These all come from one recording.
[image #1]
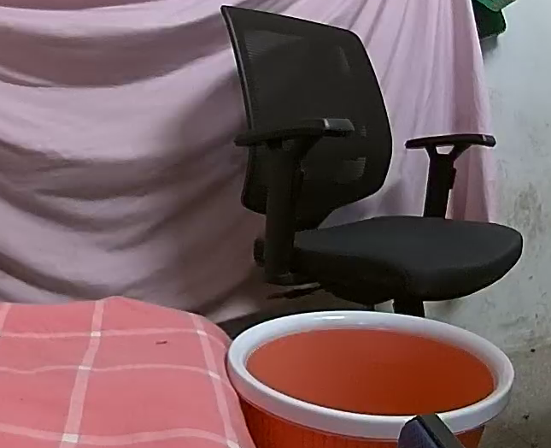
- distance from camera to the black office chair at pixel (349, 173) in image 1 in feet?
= 4
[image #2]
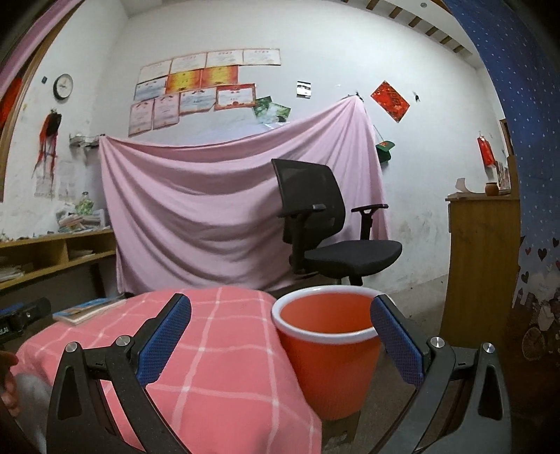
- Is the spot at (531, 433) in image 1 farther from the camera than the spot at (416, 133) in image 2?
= no
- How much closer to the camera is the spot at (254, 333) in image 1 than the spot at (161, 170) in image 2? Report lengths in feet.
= 2
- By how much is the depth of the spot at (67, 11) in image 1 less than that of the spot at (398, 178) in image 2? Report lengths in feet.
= 1
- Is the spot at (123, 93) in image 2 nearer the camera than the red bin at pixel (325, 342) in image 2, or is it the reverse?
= red bin at pixel (325, 342) in image 2
